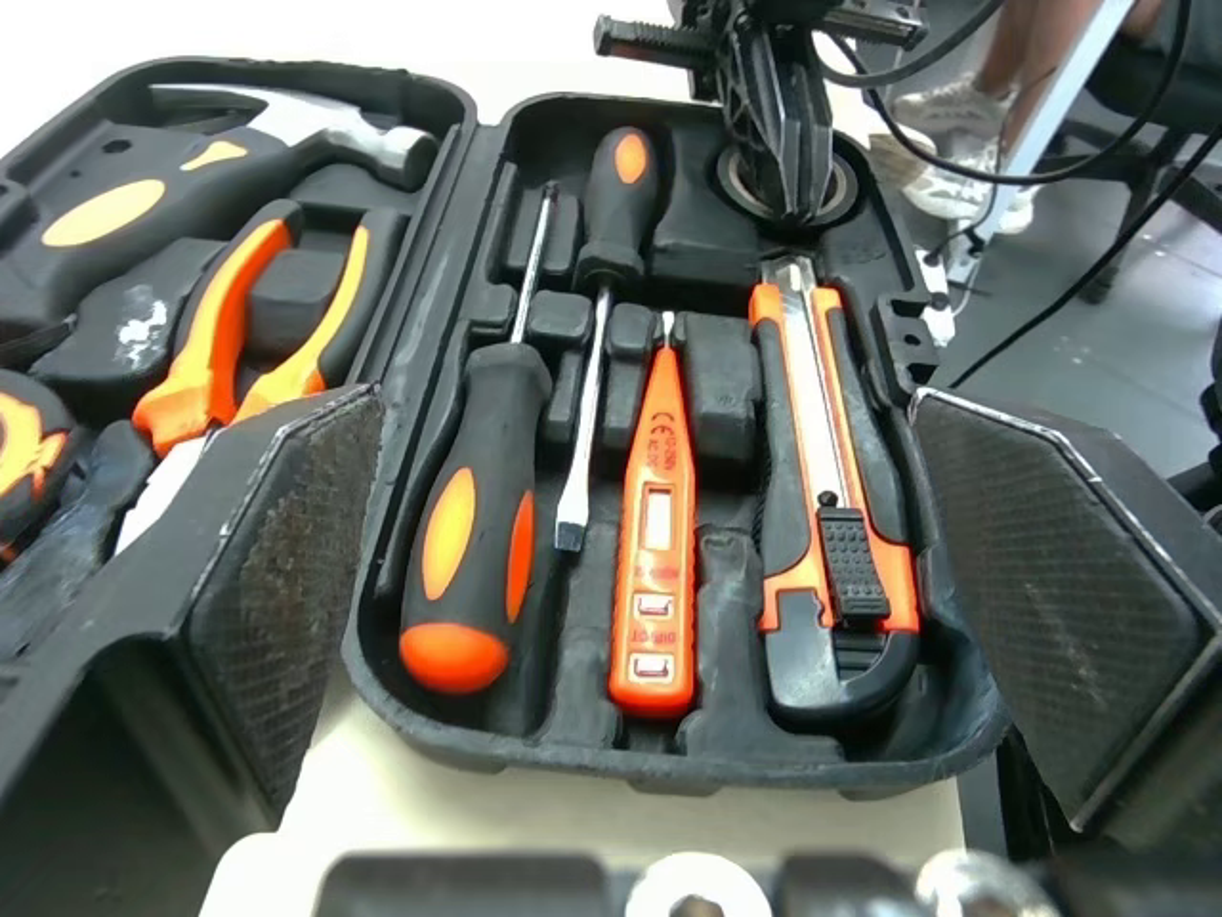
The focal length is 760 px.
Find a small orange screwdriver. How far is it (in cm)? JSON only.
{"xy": [652, 682], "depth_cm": 16.4}
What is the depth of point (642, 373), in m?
0.23
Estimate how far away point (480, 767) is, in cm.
16.1
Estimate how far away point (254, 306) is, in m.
0.23
